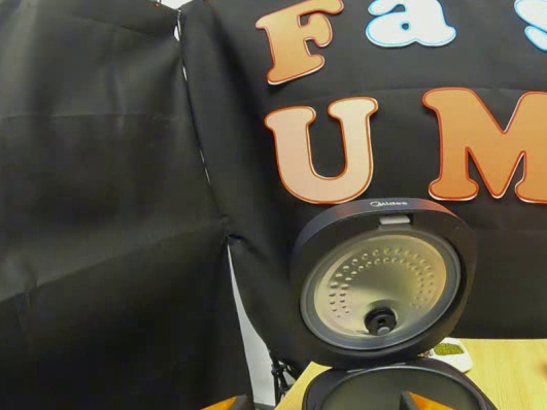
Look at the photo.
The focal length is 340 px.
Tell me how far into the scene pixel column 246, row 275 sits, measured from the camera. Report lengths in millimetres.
1128

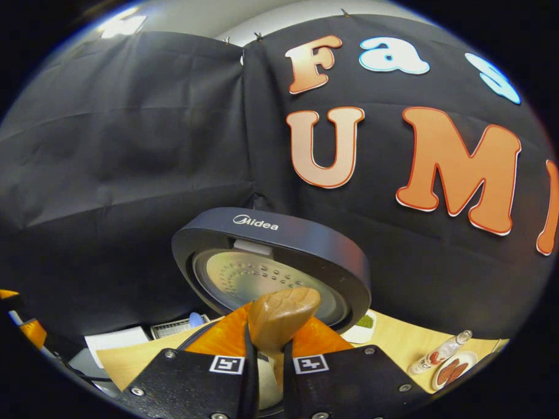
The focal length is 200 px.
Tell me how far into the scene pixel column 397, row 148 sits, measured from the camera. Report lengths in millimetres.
412

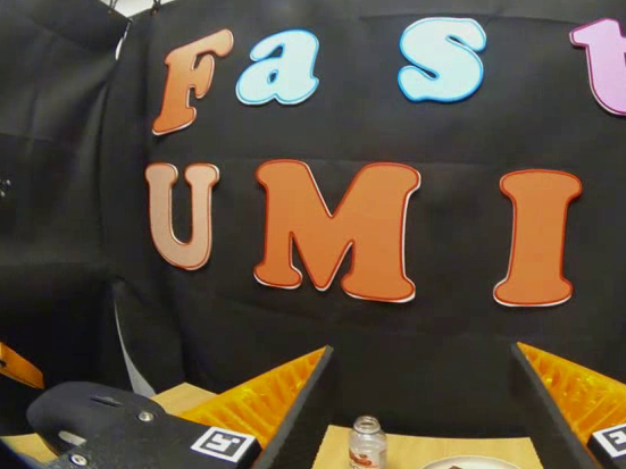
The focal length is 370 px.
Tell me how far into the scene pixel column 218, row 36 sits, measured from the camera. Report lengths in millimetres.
818

